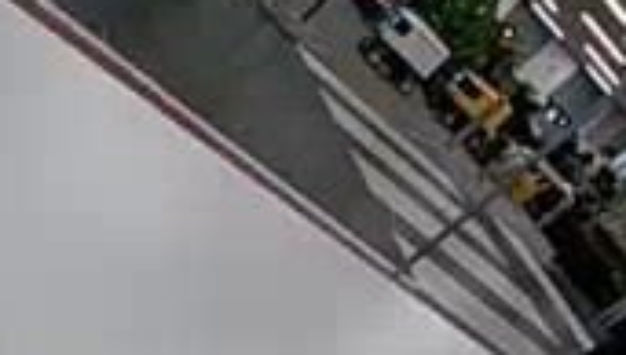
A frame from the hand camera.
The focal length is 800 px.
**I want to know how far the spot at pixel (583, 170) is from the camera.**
805.6 cm.

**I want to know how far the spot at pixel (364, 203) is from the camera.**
468.4 cm.

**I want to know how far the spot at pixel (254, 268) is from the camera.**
64.0 cm.

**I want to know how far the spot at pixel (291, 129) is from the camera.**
461.0 cm.

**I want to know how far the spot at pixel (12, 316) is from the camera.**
37.4 cm.

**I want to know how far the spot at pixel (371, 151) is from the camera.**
589.5 cm.

